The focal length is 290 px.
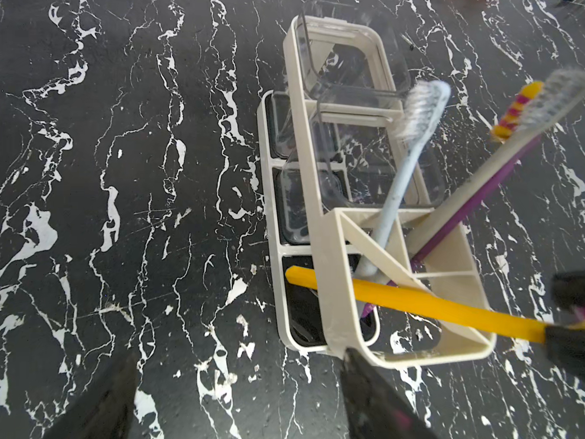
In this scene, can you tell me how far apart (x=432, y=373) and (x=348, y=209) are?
19.3 centimetres

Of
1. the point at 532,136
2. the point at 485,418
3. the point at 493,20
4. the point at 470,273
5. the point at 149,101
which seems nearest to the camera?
the point at 532,136

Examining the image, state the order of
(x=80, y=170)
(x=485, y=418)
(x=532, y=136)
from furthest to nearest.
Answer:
1. (x=485, y=418)
2. (x=80, y=170)
3. (x=532, y=136)

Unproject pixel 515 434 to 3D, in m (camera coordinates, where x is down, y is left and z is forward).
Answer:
(0.166, -0.180, 0.290)

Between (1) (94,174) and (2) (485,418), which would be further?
(2) (485,418)

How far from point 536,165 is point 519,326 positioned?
37.0 cm

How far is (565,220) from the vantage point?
0.40 meters

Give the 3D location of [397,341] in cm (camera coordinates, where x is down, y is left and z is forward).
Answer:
(9.7, -8.7, 27.6)

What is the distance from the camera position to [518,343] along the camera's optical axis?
1.053 feet

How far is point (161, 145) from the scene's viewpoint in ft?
0.82

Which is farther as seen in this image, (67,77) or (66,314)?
(67,77)

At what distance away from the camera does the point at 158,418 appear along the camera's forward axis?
0.19 m

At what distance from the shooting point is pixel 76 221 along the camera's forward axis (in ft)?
0.67

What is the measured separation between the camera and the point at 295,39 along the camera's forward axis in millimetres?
208

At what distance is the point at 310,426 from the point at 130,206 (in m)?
0.21

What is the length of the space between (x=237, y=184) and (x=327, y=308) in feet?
0.48

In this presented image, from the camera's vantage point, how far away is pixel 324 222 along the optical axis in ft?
0.55

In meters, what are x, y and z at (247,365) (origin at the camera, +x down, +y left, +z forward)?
(0.103, 0.036, 0.224)

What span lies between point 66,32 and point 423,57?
17.16 inches

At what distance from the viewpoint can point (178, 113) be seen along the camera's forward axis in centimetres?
26.4

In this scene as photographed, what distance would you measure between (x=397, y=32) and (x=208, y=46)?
27.0 centimetres

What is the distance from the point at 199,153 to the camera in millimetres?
260

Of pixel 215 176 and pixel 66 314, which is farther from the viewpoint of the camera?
pixel 215 176
